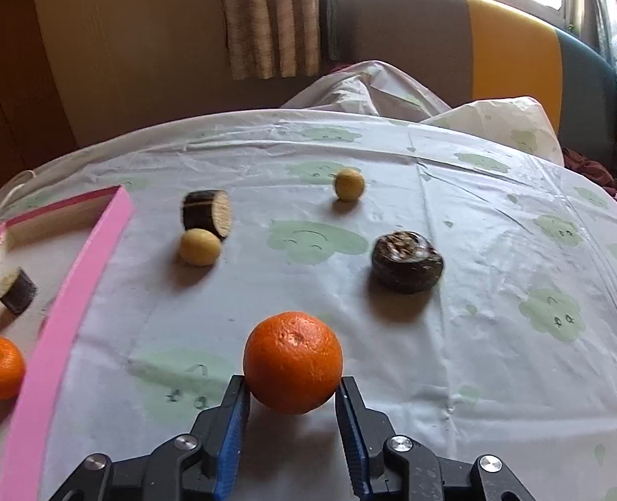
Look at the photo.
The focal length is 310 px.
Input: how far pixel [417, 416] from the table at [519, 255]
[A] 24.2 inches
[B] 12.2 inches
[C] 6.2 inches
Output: [C] 6.2 inches
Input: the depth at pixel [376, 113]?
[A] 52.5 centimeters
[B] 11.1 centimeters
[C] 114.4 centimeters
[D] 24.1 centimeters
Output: [A] 52.5 centimeters
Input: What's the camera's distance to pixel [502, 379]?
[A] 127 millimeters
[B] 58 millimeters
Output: [A] 127 millimeters
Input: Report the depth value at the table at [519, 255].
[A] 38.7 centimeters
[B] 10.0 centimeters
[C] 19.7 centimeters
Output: [C] 19.7 centimeters
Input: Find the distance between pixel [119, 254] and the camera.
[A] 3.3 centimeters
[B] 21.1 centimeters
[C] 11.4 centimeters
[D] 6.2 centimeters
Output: [B] 21.1 centimeters
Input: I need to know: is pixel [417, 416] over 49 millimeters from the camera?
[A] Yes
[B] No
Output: [A] Yes
